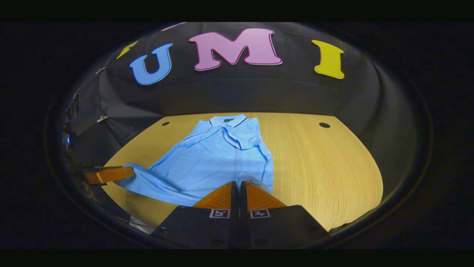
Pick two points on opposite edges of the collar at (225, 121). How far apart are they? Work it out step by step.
Real size: about 16.1 cm
Endpoints: (210, 122), (243, 120)
Apparent size = sqrt((243 - 210)^2 + (122 - 120)^2) = 33 px
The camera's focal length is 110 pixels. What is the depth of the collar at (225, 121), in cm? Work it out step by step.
Depth = focal length * real size / apparent size = 110 * 16.1 / 33 = 53.7 cm
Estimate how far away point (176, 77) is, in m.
0.426
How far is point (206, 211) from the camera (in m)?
0.069
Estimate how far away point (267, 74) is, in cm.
39.3
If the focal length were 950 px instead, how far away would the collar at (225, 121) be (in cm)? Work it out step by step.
Depth = focal length * real size / apparent size = 950 * 16.1 / 33 = 463.5 cm
